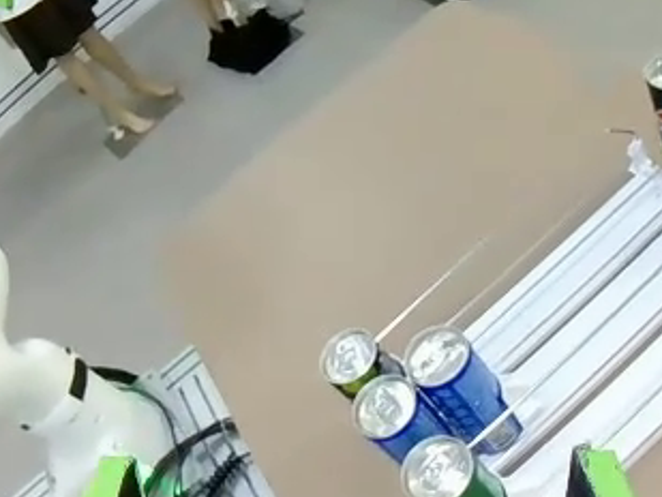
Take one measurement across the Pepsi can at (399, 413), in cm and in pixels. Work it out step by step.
Real size ≈ 4.7 cm
Endpoints: (369, 439), (419, 398)
Size in pixels = √((419 − 369)² + (439 − 398)²) = 65 px
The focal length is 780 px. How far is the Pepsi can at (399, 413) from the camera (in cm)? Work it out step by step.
Distance = focal length × real size / size in pixels = 780 × 4.7 / 65 = 56.4 cm
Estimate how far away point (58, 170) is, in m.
3.510
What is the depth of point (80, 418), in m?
0.896
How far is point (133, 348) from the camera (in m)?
2.386
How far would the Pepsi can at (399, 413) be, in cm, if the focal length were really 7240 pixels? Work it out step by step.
Distance = focal length × real size / size in pixels = 7240 × 4.7 / 65 = 523.5 cm
